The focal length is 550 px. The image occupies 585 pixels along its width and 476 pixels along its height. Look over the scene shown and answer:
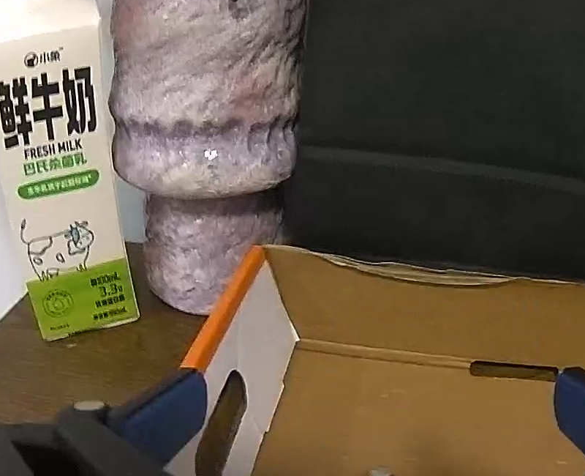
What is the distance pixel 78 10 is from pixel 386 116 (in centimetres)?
18.9

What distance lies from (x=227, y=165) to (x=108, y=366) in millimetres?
145

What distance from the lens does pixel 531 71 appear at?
0.258 meters

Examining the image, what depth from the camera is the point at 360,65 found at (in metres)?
0.281

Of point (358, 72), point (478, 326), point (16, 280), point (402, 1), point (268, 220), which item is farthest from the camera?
point (16, 280)

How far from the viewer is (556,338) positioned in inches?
11.76

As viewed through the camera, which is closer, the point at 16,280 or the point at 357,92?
the point at 357,92

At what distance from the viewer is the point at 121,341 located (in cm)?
34.8

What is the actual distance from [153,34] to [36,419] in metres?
0.225

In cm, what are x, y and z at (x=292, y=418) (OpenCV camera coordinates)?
(-0.2, 9.8, 28.8)

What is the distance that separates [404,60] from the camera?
27.4 centimetres

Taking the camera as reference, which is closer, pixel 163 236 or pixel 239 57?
pixel 239 57

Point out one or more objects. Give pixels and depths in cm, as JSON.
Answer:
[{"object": "black paper bag", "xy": [530, 65], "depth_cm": 25.8}, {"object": "open cardboard box", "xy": [501, 329], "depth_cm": 30.4}, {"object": "milk carton", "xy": [51, 160], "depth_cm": 29.8}]

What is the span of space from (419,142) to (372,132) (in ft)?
0.086

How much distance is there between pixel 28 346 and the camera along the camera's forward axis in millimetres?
339

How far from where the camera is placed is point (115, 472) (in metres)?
0.076

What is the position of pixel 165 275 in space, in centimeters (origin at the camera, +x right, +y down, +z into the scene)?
(-8.8, 2.6, 37.0)

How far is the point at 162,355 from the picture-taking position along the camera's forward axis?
0.336 m
